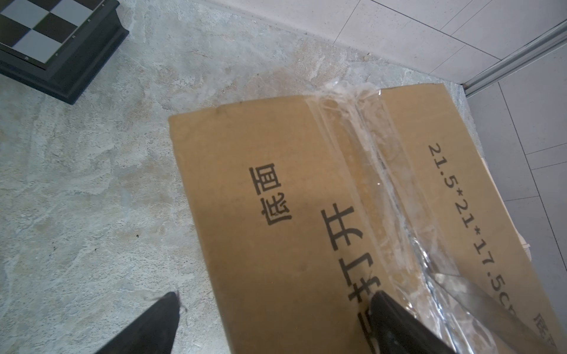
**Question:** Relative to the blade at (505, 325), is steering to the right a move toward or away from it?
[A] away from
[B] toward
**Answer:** [B] toward

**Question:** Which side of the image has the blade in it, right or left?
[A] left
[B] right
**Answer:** [B] right

